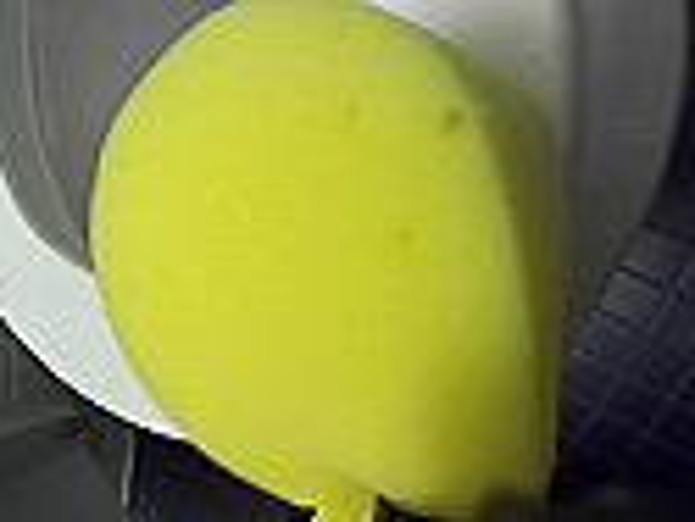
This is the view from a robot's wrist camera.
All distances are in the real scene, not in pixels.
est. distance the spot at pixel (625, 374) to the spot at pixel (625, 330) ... 5.0 cm
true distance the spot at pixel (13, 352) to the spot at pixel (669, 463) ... 101.8 cm
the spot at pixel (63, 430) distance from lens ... 100.2 cm
